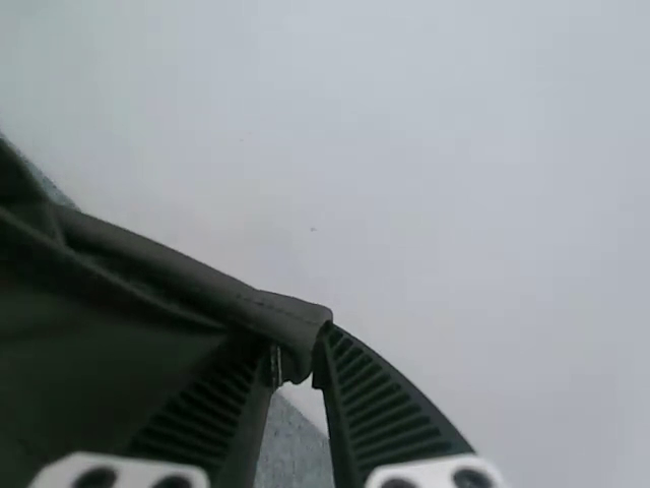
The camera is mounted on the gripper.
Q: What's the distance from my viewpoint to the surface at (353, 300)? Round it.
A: About 36 cm
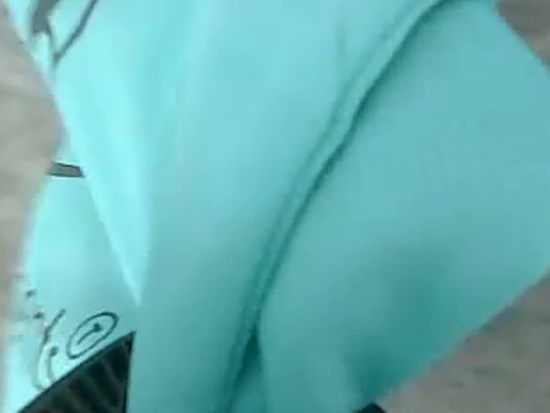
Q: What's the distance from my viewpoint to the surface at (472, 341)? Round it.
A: About 24 cm
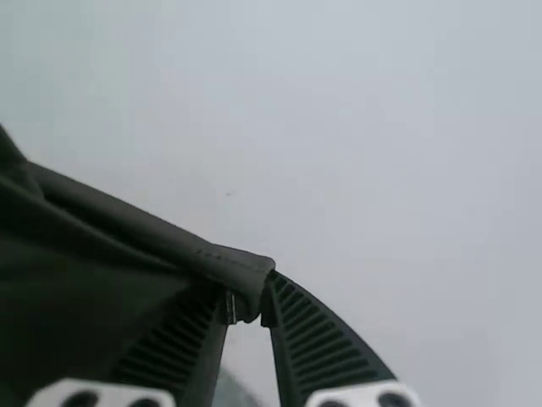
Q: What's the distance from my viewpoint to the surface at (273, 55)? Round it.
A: About 28 cm
